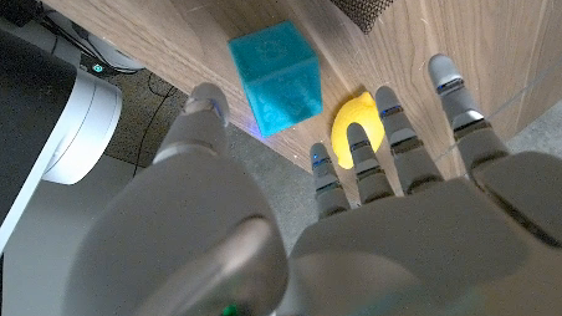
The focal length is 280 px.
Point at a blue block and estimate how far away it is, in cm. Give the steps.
Position in the image: (274, 57)
Opposite edges: (244, 90), (318, 63)
Span in the image = sqrt((318 - 244)^2 + (90 - 63)^2) = 79 px
Physical span: about 5.6 cm
Depth = focal length * physical span / span in the image = 280 * 5.6 / 79 = 19.8 cm
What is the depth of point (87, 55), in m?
0.821
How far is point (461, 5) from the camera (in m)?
0.314
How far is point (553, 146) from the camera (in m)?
0.692
